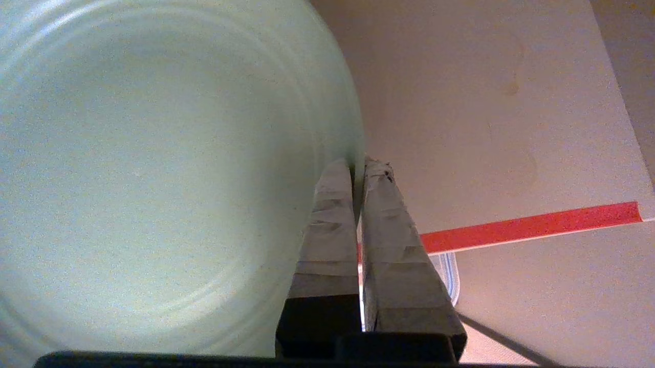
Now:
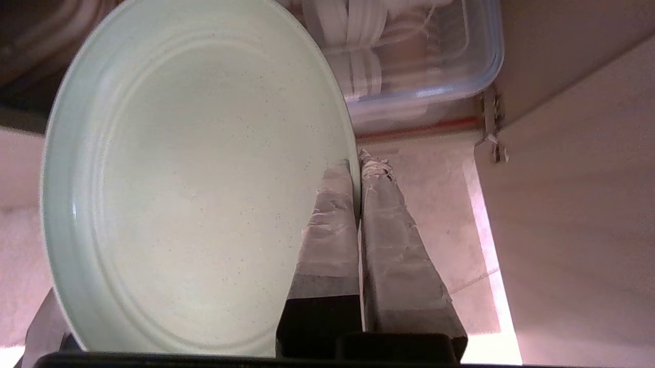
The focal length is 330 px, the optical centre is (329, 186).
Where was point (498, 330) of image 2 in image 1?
out of view
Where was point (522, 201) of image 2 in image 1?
out of view
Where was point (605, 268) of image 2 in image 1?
out of view
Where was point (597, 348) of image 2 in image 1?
out of view
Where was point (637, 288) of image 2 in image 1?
out of view
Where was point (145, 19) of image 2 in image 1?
out of view
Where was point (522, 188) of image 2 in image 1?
out of view
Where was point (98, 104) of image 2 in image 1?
out of view
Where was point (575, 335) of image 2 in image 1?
out of view
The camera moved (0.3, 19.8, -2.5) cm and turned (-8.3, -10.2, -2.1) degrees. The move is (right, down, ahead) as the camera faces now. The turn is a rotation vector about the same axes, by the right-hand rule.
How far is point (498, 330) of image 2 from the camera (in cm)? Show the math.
Match in image 1: out of view, so can't triangulate
Estimated depth ≈ 58.0 cm
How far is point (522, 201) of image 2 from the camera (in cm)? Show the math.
Match in image 1: out of view, so can't triangulate
Estimated depth ≈ 40.1 cm
